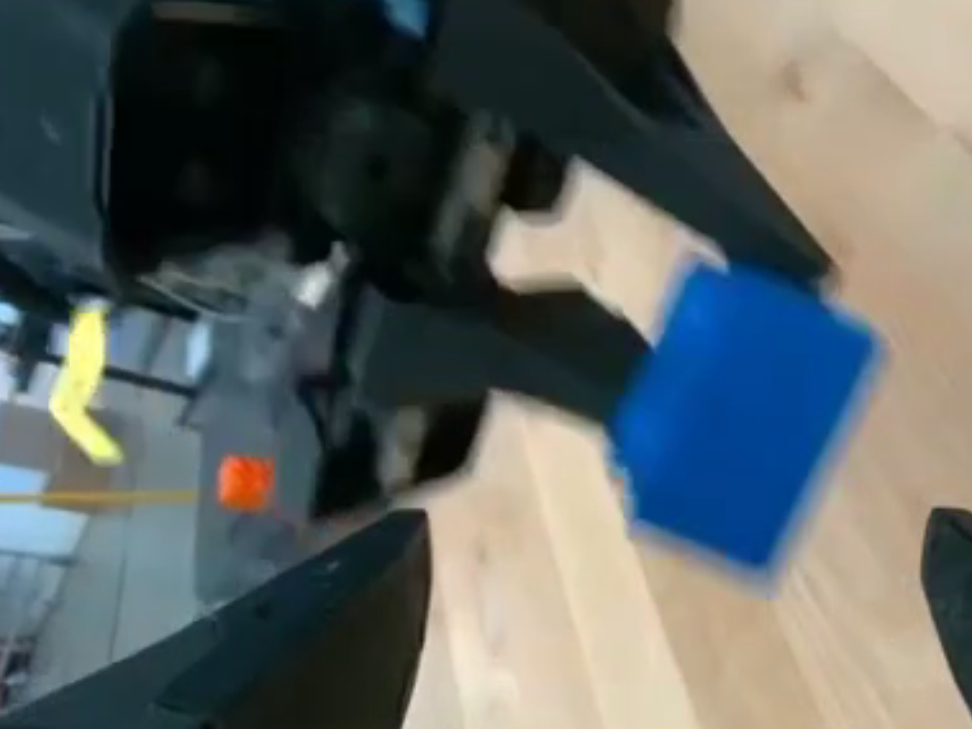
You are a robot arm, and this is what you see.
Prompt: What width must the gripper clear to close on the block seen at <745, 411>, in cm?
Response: 3.0

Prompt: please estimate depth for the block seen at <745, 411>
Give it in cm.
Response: 11.9

